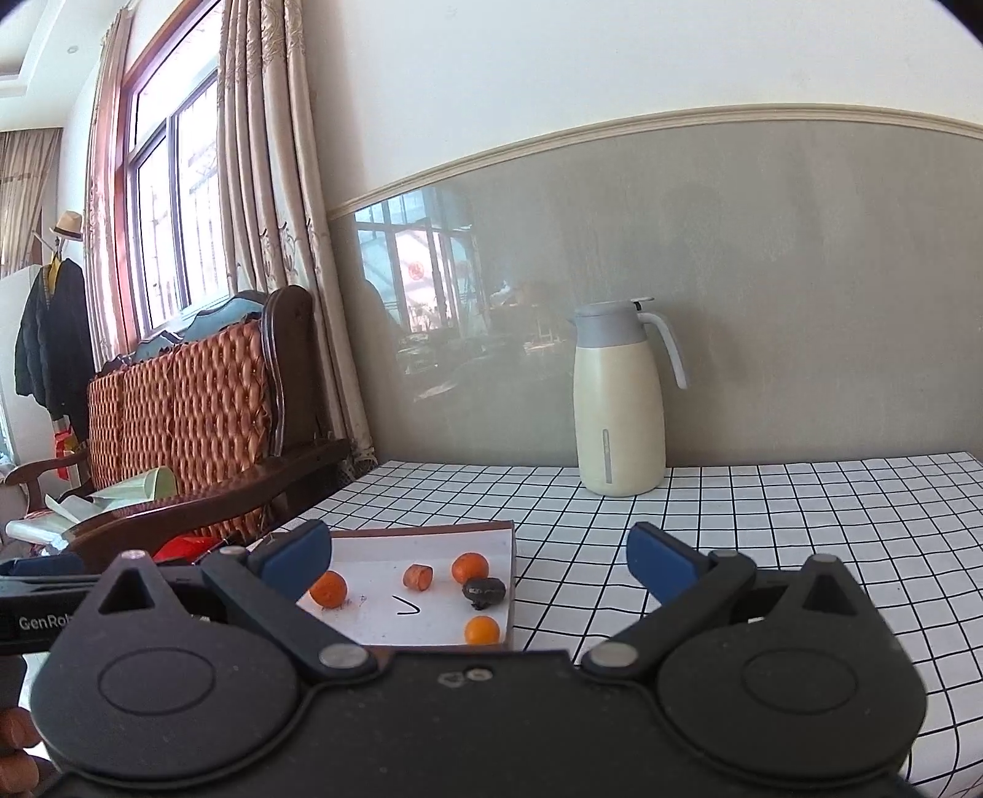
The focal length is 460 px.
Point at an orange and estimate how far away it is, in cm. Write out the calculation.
Location: (469, 566)
Opposite edges: (451, 572), (487, 561)
Apparent size = √((487 − 451)² + (572 − 561)²) = 38 px
Actual size ≈ 4.0 cm
Depth = focal length × actual size / apparent size = 460 × 4.0 / 38 = 48.4 cm
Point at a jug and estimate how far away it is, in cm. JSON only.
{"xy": [619, 422], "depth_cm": 60.0}
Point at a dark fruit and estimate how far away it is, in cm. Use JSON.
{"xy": [486, 591], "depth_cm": 42.8}
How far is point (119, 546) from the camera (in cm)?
47.3
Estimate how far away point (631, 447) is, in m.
0.604
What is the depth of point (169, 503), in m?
0.585
